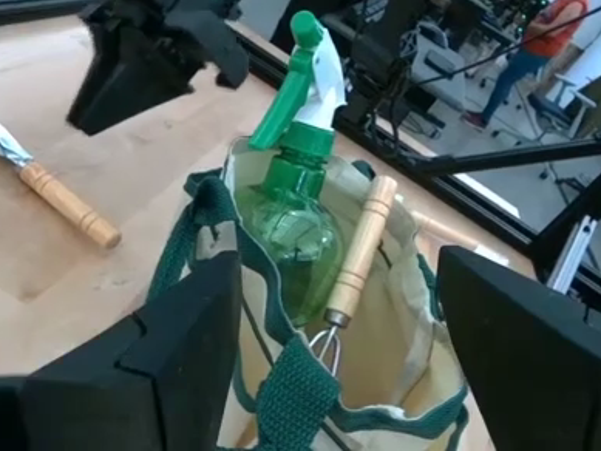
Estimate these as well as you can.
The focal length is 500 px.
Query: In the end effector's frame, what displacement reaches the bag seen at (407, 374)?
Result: Shift 5.3 cm right, 13.6 cm down and 12.1 cm forward.
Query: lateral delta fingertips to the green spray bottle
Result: 1.0 cm left or so.
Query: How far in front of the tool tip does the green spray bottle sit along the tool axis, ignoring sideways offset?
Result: Close to 16.1 cm.
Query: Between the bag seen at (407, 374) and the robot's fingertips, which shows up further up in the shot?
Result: The robot's fingertips are further up in the shot.
